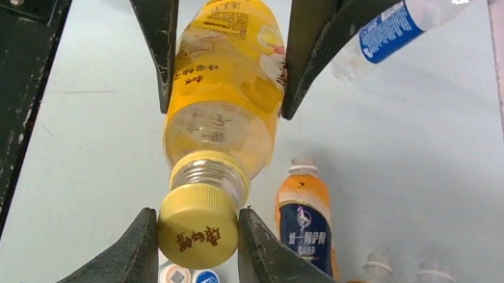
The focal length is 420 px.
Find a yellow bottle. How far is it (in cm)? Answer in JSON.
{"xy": [229, 59], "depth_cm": 20.4}
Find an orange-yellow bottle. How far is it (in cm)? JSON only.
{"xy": [304, 198], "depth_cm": 44.2}
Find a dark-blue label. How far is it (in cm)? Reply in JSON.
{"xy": [391, 30], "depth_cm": 48.5}
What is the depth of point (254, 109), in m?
0.181
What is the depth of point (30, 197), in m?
0.401
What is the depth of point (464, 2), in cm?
43.1
